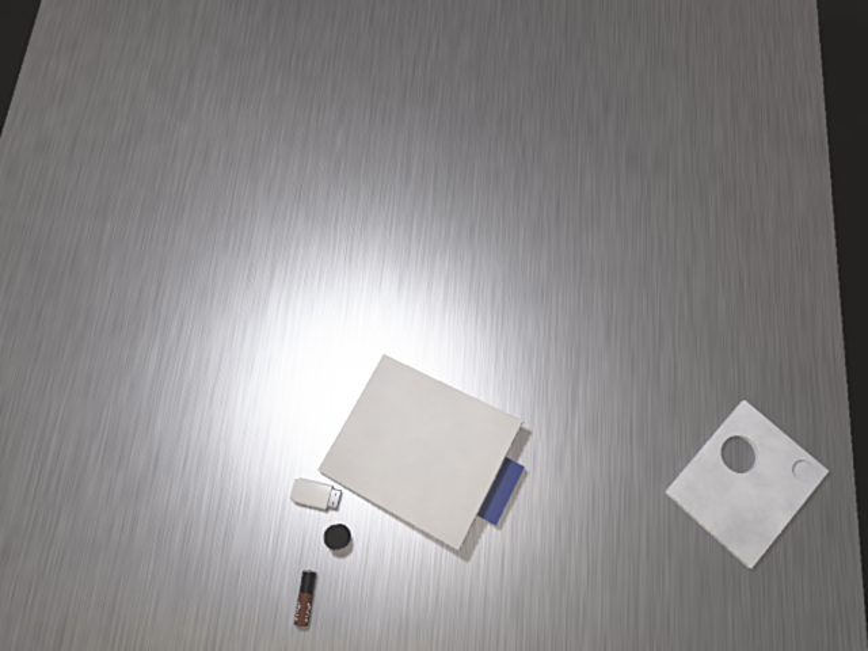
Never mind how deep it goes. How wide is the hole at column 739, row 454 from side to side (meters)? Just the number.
0.039

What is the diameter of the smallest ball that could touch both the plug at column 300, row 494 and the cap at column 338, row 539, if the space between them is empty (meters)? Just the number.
0.014

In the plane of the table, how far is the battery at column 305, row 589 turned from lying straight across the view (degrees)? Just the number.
83

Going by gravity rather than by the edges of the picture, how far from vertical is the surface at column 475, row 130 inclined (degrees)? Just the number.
90

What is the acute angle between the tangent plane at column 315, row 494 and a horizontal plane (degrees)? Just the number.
0

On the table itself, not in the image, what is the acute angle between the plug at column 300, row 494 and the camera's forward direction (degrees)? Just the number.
73

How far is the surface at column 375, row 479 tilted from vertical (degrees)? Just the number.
82

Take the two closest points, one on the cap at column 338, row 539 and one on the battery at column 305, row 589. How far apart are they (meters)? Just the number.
0.028

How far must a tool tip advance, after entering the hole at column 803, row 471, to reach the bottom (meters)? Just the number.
0.006

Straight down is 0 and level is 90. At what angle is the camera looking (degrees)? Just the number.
16

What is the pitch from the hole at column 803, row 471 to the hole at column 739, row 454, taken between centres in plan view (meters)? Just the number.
0.065

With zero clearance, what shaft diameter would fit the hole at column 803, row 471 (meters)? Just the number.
0.023

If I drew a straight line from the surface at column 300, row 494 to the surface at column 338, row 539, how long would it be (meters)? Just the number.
0.061

